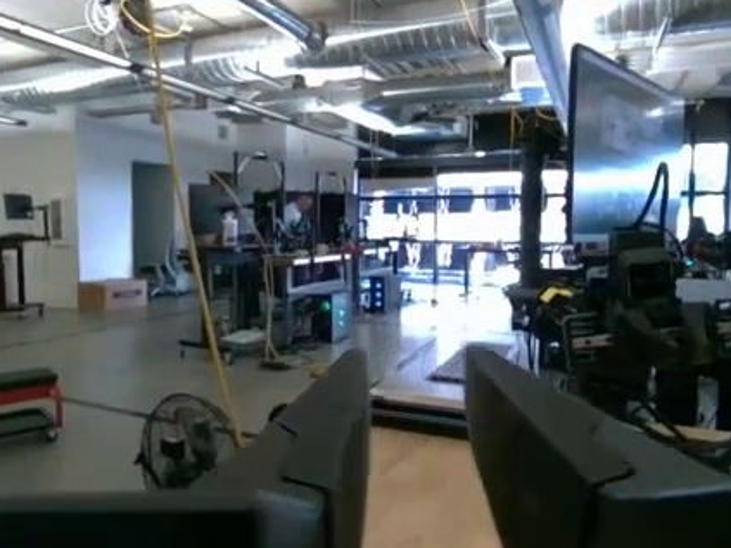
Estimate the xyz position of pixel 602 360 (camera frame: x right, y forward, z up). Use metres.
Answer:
(0.243, 0.577, -0.089)

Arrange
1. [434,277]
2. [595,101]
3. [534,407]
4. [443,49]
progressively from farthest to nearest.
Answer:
[434,277]
[443,49]
[595,101]
[534,407]

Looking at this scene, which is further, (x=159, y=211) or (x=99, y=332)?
(x=159, y=211)

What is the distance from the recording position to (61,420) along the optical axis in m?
3.04

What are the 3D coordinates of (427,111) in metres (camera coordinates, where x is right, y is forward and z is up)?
(0.610, 5.467, 1.592)

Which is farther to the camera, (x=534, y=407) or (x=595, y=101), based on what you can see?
(x=595, y=101)

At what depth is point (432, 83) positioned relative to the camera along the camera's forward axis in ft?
16.83

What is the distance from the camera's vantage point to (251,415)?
3.24 metres

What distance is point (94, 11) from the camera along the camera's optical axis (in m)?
4.09

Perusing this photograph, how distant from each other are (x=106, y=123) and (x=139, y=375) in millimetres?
3377

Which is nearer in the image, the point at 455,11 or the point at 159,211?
the point at 455,11

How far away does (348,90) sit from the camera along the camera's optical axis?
5.36m

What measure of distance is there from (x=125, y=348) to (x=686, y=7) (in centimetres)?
487.5

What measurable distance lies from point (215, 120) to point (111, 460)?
3.83m

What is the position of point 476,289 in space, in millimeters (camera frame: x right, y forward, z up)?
(1009, 5125, -140)

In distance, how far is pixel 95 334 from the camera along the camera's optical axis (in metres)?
5.12

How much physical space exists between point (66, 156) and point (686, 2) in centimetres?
576.1

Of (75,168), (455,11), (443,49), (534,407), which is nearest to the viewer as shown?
(534,407)

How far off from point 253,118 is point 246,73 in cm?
69.7

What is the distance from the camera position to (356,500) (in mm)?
82

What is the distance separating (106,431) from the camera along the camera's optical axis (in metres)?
2.93

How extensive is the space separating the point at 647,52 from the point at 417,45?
1.81 metres

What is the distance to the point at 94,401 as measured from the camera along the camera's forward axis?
3.39 meters
